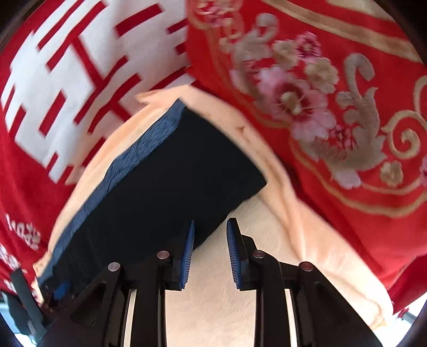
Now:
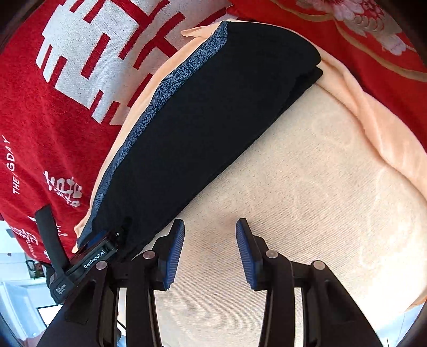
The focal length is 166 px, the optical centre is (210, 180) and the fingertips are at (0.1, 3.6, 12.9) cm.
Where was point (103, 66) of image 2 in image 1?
[60, 126]
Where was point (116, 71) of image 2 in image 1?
[71, 133]
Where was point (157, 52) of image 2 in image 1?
[111, 115]
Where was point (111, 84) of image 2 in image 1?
[66, 146]
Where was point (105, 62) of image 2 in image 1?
[62, 123]
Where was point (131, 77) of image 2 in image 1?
[86, 139]
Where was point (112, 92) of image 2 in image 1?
[68, 153]
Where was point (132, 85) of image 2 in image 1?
[86, 147]
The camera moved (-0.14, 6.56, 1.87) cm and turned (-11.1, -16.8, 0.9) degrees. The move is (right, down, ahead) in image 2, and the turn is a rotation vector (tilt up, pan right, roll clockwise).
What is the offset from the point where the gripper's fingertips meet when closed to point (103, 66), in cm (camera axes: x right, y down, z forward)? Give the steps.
In image 1: (60, 126)
Lens distortion: too large to triangulate
Depth by eye: about 15.8 cm
Right of the camera: about -15.5 cm
Down from the camera: about -16.7 cm
Offset = (right, down, depth) - fingertips = (-15.5, -16.7, 15.8) - (0.1, 3.6, 12.9) = (-15.6, -20.3, 2.9) cm
If I closed now, would that point be between the fingertips? no
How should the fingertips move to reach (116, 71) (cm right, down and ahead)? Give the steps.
In image 1: (71, 133)
Lens distortion: too large to triangulate
Depth by eye: about 17.6 cm
Right of the camera: about -14.0 cm
Down from the camera: about -16.2 cm
Offset = (right, down, depth) - fingertips = (-14.0, -16.2, 17.6) - (0.1, 3.6, 12.9) = (-14.1, -19.8, 4.7) cm
If I closed now, would that point be between the fingertips? no
